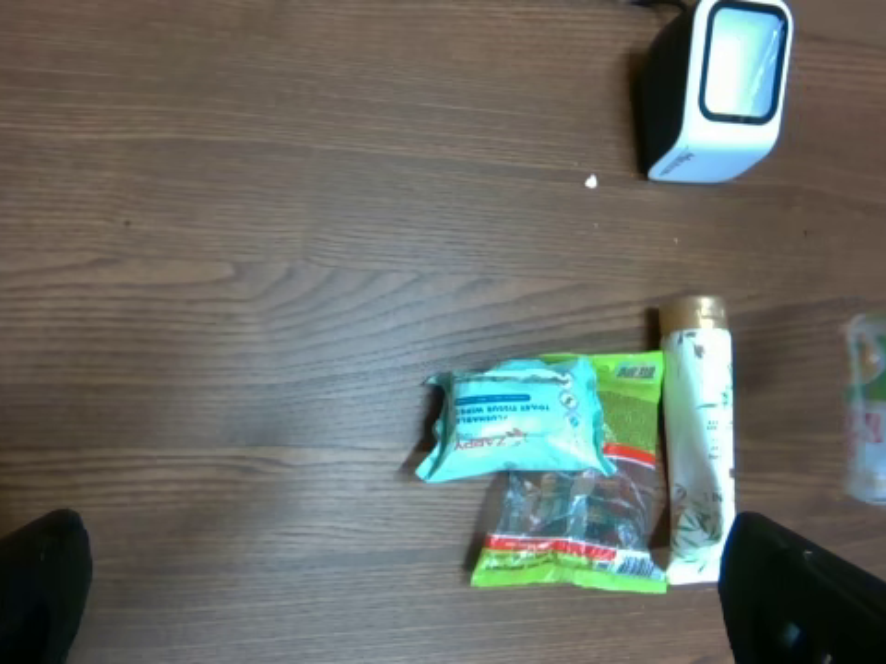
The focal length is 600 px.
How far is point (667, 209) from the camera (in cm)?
49.9
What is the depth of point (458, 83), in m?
0.471
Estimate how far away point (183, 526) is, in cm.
37.7
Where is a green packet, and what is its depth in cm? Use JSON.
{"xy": [580, 517], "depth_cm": 40.9}
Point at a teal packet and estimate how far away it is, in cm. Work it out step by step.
Pixel: (517, 423)
Edges: (435, 423), (603, 414)
Apparent span = sqrt((603 - 435)^2 + (423 - 414)^2) = 168 px
Actual span: about 11.0 cm
Distance = focal length * actual span / apparent span = 600 * 11.0 / 168 = 39.3 cm
